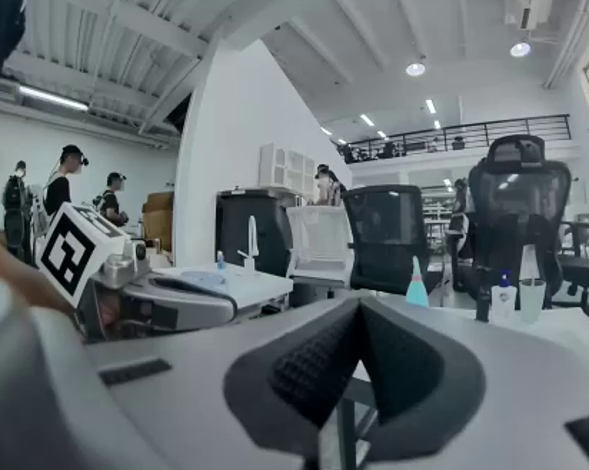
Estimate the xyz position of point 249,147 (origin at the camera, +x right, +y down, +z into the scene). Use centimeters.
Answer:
(-64.9, -114.4, 284.0)

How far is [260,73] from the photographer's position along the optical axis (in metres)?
2.751

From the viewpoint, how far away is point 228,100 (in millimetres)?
1712

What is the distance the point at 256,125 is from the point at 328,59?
3.529m

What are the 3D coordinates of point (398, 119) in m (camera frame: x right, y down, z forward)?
(3.013, -3.494, 5.368)

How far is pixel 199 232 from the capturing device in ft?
5.623

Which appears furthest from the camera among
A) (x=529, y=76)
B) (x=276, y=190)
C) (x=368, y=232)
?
(x=529, y=76)

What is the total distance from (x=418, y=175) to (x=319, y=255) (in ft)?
16.658

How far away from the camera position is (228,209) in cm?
173.7

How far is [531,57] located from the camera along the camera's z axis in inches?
80.59

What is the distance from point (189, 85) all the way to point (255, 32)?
122.7 cm

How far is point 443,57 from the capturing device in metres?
3.513

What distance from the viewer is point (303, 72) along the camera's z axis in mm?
5150

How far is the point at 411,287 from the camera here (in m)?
0.654

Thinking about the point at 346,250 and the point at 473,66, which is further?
the point at 473,66

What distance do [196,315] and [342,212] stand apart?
3.883 feet

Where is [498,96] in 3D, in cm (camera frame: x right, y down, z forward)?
(506.1, -346.8, 314.4)

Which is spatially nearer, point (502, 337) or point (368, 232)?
point (502, 337)

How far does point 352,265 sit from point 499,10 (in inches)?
229.59

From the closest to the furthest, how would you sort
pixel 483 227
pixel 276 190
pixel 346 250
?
1. pixel 483 227
2. pixel 346 250
3. pixel 276 190

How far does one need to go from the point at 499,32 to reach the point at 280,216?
6.209 metres

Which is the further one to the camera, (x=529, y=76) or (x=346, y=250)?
(x=529, y=76)

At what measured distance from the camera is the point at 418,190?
86.6 cm
